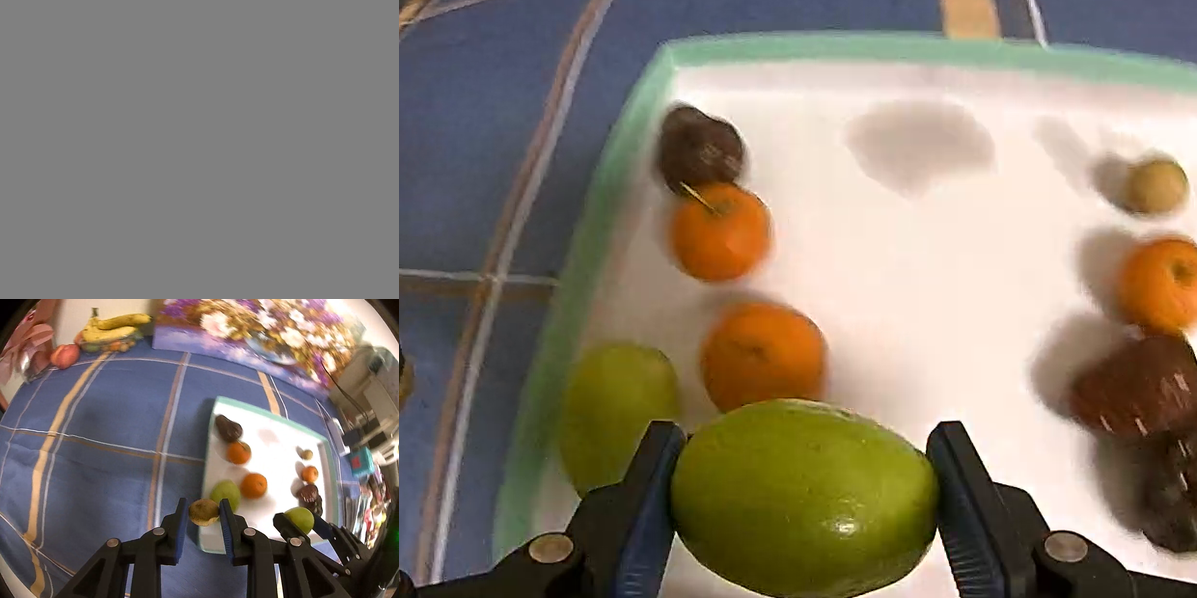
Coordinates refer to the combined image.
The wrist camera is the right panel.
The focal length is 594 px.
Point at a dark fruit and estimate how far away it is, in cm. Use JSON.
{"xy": [700, 148], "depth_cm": 21.0}
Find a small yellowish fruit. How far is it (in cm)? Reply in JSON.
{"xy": [1156, 187], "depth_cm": 18.8}
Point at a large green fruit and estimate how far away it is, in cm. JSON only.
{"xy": [805, 504], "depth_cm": 9.4}
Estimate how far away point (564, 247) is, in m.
0.24
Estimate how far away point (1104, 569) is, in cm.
7.1
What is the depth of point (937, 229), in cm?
21.4
